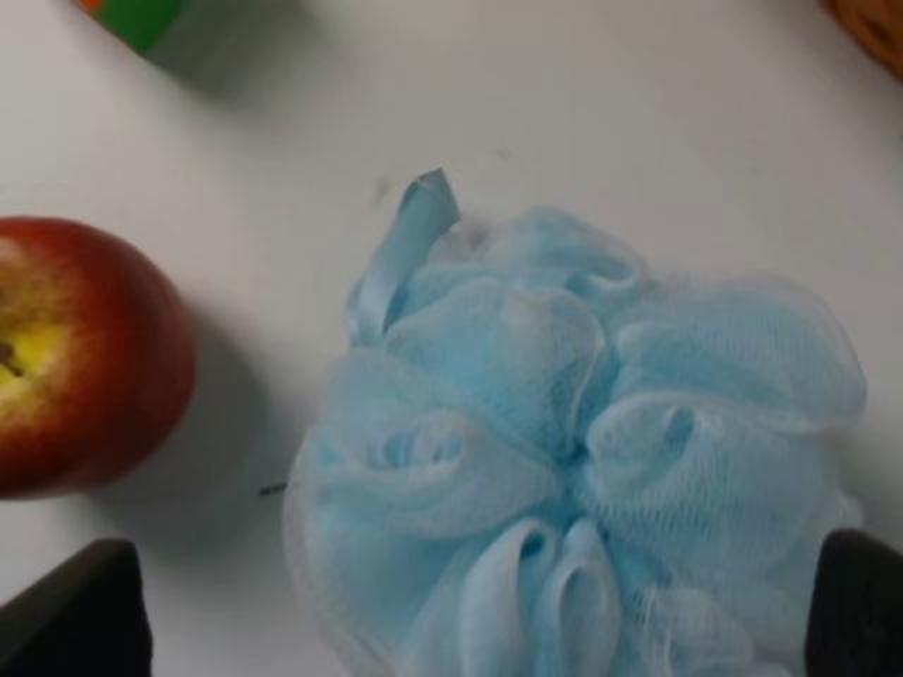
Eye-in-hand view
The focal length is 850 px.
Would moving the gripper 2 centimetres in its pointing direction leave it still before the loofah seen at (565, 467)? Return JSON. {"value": true}
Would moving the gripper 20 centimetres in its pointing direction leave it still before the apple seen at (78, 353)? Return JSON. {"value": false}
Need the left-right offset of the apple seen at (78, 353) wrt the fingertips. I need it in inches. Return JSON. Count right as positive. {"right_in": -3.7}
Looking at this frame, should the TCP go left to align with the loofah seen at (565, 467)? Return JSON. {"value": false}
